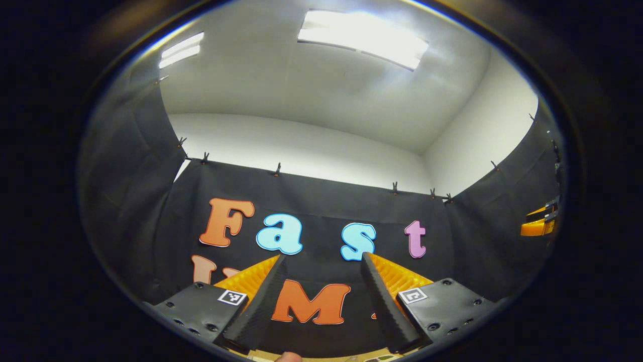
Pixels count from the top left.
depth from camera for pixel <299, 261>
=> 59.5 centimeters
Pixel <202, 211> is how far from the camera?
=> 62.7 centimeters
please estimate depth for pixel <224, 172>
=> 79.8 centimeters
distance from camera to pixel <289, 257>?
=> 59.9 centimeters
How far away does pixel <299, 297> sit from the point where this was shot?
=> 48.3 centimeters
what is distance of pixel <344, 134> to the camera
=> 204.0 centimeters
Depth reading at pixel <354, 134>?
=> 206.0 centimeters
